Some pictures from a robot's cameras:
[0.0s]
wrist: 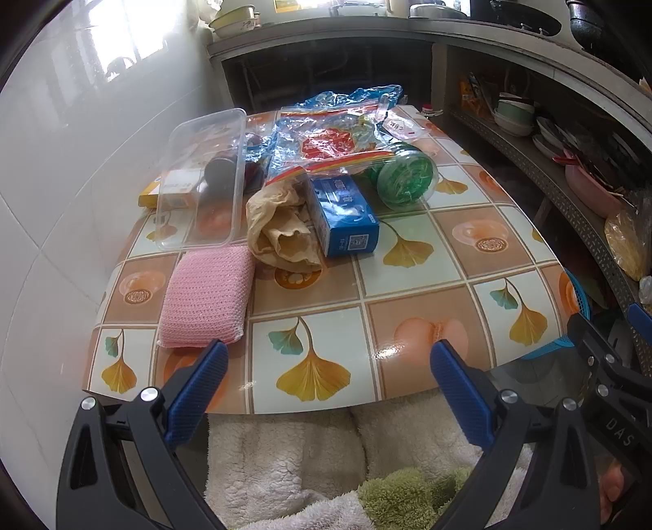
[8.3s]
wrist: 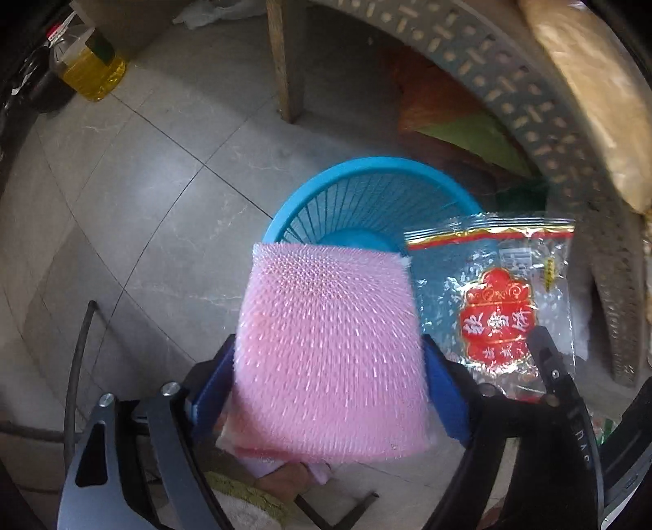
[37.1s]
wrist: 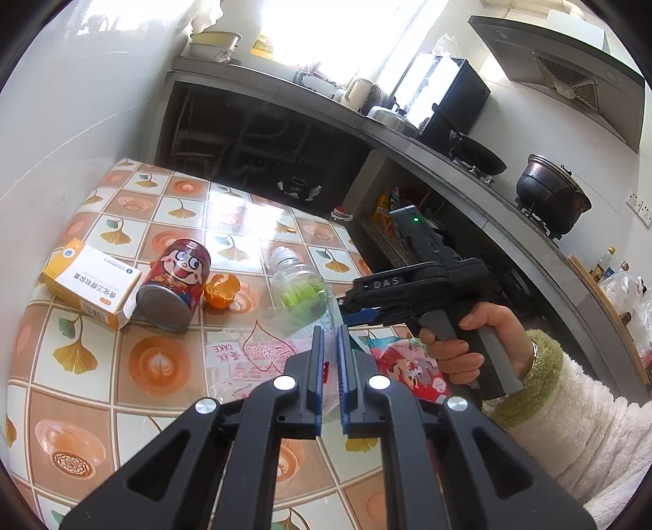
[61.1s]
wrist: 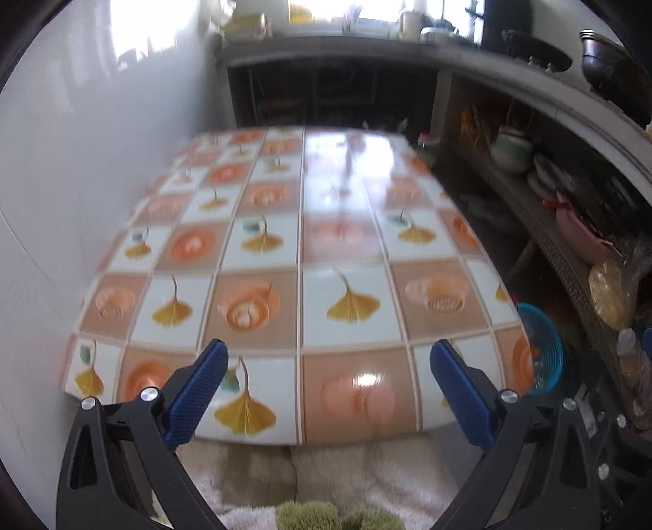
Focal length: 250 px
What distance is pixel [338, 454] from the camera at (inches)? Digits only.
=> 7.7
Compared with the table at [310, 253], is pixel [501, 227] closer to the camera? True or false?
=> False.
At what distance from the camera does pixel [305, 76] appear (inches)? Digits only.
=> 44.8
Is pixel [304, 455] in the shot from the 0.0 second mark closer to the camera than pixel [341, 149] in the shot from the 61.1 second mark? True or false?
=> True.
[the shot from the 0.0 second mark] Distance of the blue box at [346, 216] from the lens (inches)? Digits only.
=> 9.1
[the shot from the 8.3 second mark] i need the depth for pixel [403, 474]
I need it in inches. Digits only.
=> 18.6
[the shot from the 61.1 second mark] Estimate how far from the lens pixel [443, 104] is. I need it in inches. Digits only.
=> 33.1
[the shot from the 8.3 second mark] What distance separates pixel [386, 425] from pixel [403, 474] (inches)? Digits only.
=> 24.2
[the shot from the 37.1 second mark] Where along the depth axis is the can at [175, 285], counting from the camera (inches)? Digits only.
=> 8.3
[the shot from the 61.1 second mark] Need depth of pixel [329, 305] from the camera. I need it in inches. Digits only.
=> 9.8
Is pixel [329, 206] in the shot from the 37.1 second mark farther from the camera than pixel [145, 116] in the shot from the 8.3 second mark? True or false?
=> True.
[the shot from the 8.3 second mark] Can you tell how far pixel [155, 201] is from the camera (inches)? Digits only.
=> 15.4
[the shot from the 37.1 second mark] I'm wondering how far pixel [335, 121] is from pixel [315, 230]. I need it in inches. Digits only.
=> 32.6
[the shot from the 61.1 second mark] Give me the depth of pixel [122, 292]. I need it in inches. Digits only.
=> 9.8
